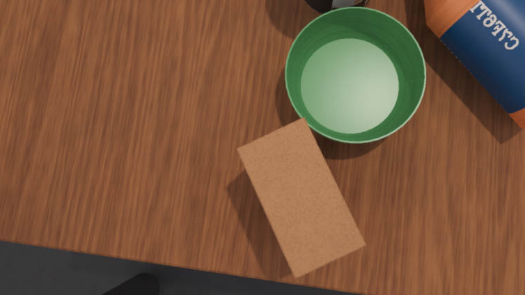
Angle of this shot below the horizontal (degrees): 82 degrees
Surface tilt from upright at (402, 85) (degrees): 29 degrees
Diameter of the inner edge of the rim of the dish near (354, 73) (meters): 0.099 m
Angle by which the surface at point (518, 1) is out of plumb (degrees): 84 degrees
